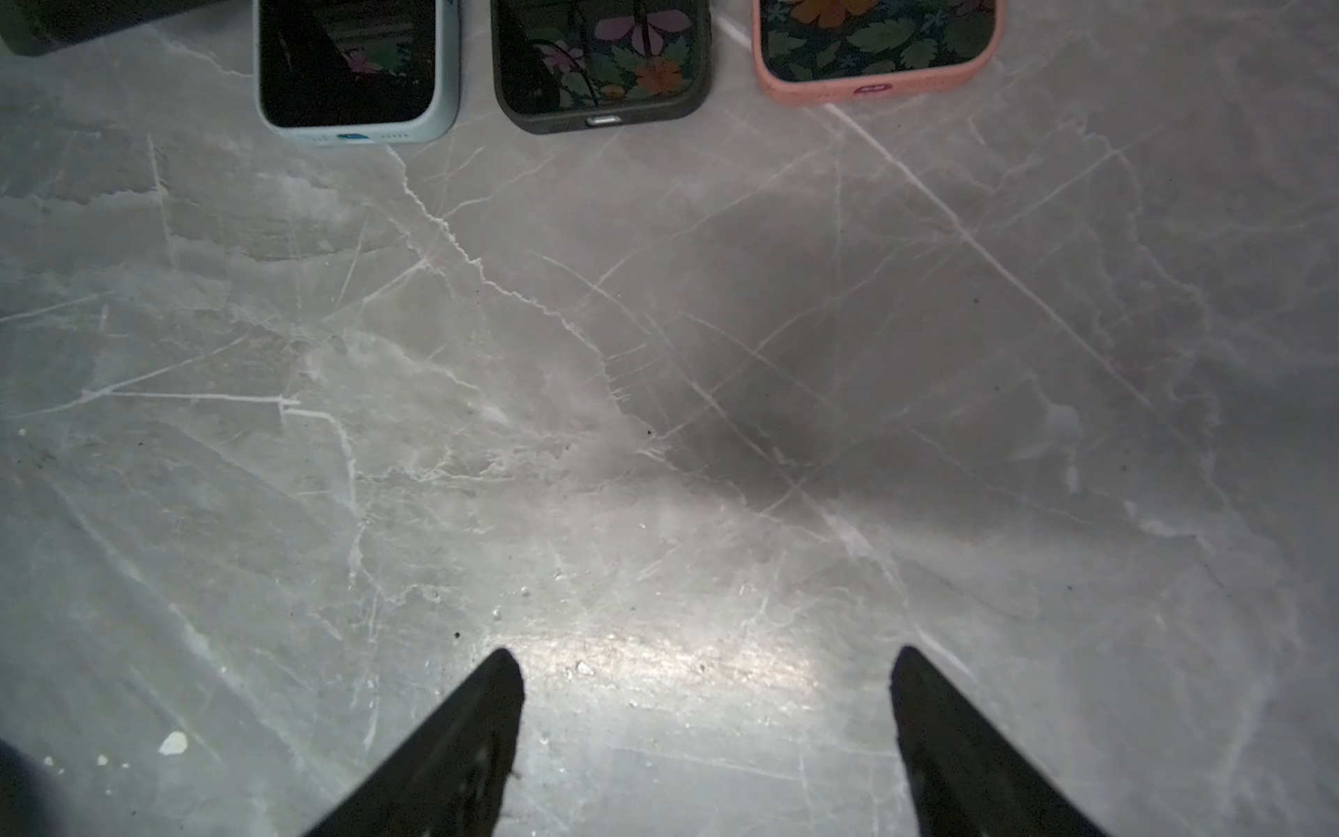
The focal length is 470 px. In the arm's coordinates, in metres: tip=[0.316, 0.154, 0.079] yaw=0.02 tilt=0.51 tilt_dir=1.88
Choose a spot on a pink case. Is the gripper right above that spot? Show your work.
Pink case: at (932, 79)
Going straight down, the gripper lands at: (725, 564)
Error right in the image: about 0.066 m
Error up in the image: about 0.145 m
Image right, in the arm's axes = (cos(yaw), sin(yaw)) = (cos(0.02), sin(0.02)) = (1.000, 0.020)
Image up, in the arm's axes = (-sin(yaw), cos(yaw)) = (-0.020, 1.000)
Move = error right * image right + error up * image up = 0.066 * (1.000, 0.020) + 0.145 * (-0.020, 1.000) = (0.063, 0.146) m
Target = tip + move = (0.316, 0.154) + (0.063, 0.146) = (0.379, 0.300) m
Distance to move = sqrt(0.063^2 + 0.146^2) = 0.159 m
Lined up (within 0.02 m)? 0.159 >= 0.02, so no
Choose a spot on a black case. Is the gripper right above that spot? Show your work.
Black case: at (653, 109)
Going straight down, the gripper lands at: (725, 564)
Error right in the image: about -0.021 m
Error up in the image: about 0.143 m
Image right, in the arm's axes = (cos(yaw), sin(yaw)) = (cos(0.02), sin(0.02)) = (1.000, 0.020)
Image up, in the arm's axes = (-sin(yaw), cos(yaw)) = (-0.020, 1.000)
Move = error right * image right + error up * image up = -0.021 * (1.000, 0.020) + 0.143 * (-0.020, 1.000) = (-0.024, 0.143) m
Target = tip + move = (0.316, 0.154) + (-0.024, 0.143) = (0.292, 0.297) m
Distance to move = sqrt((-0.024)^2 + 0.143^2) = 0.145 m
Lined up (within 0.02 m)? 0.145 >= 0.02, so no
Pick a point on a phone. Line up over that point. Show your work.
Phone: at (593, 62)
Going straight down, the gripper lands at: (725, 564)
Error right in the image: about -0.042 m
Error up in the image: about 0.159 m
Image right, in the arm's axes = (cos(yaw), sin(yaw)) = (cos(0.02), sin(0.02)) = (1.000, 0.020)
Image up, in the arm's axes = (-sin(yaw), cos(yaw)) = (-0.020, 1.000)
Move = error right * image right + error up * image up = -0.042 * (1.000, 0.020) + 0.159 * (-0.020, 1.000) = (-0.045, 0.158) m
Target = tip + move = (0.316, 0.154) + (-0.045, 0.158) = (0.271, 0.312) m
Distance to move = sqrt((-0.045)^2 + 0.158^2) = 0.164 m
Lined up already (within 0.02 m)? 0.164 >= 0.02, so no
